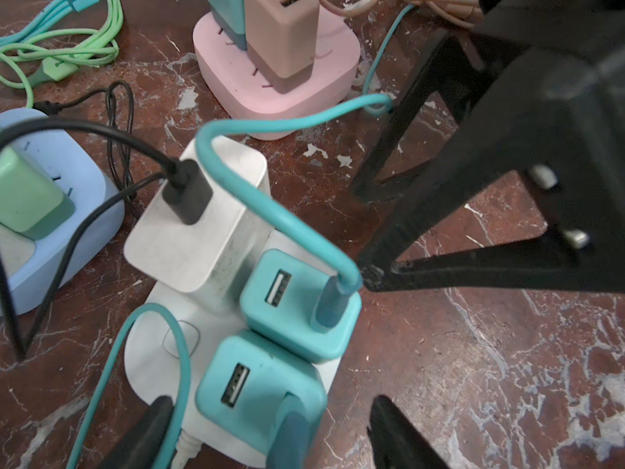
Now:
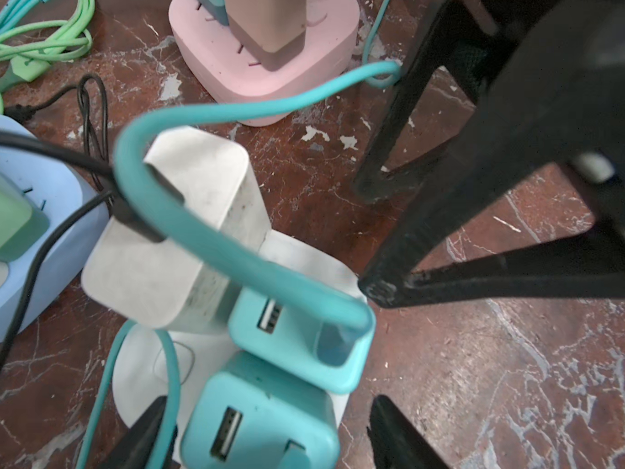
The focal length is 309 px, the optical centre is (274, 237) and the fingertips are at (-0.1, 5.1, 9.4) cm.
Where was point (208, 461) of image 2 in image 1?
[219, 407]
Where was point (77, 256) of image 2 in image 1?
[94, 242]
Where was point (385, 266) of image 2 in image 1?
[377, 251]
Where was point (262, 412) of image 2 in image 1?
[266, 369]
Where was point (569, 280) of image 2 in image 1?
[523, 272]
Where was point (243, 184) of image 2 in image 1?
[260, 184]
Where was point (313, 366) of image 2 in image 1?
[308, 335]
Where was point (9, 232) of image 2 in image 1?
[42, 212]
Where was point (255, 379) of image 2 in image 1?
[260, 343]
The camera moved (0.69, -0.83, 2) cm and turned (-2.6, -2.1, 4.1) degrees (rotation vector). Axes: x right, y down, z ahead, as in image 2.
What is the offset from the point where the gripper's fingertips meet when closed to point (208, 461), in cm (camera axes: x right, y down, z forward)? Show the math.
Same point in image 1: (219, 407)
Lens distortion: small
Without the rotation = (219, 407) rotated by (2.6, 2.1, -4.1) degrees = (243, 391)
Parallax in y = 391 - 461 = -70 px
Pixels from centre = 391 - 237 = 154 px
Depth = (focal length · move down - pixels from centre · move ahead) / parallax = (309 · (-0.83) - 154 · 2) / (-70) = (-256.47 - 308) / (-70) = -564.47 / (-70) = 8.1 cm
Right of the camera ≈ -1.7 cm
Down from the camera ≈ 5.5 cm
From the fingertips = (right, down, depth) - fingertips = (-1.7, 5.5, 8.1) - (-0.1, 5.1, 9.4) = (-1.6, 0.4, -1.3) cm
Between the fingers? yes
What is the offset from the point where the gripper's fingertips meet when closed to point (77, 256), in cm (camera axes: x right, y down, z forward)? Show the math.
Same point in image 1: (94, 242)
Lens distortion: small
Without the rotation = (94, 242) rotated by (2.6, 2.1, -4.1) degrees = (109, 240)
Parallax in x = 109 - 77 = 32 px
Pixels from centre = 109 - 274 = -165 px
Depth = (focal length · move right - pixels from centre · move ahead) / parallax = (309 · 0.69 - (-165) · 2) / 32 = (213.21 - (-330)) / 32 = 543.21 / 32 = 17.0 cm
Right of the camera = (x - centre x) · depth / focal length = (77 - 274) · 17.0 / 309 = -10.8 cm
Down from the camera = (y - centre y) · depth / focal length = (256 - 237) · 17.0 / 309 = 1.0 cm
From the fingertips = (right, down, depth) - fingertips = (-10.8, 1.0, 17.0) - (-0.1, 5.1, 9.4) = (-10.7, -4.1, 7.6) cm
Between the fingers? no
